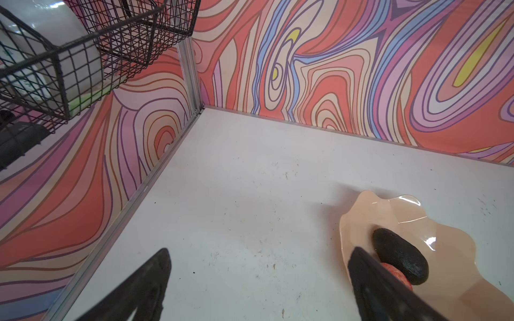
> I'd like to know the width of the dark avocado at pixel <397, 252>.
4.9 centimeters
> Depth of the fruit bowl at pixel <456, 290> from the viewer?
30.8 centimeters
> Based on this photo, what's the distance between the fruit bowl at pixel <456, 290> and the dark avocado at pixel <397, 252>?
11.2 centimeters
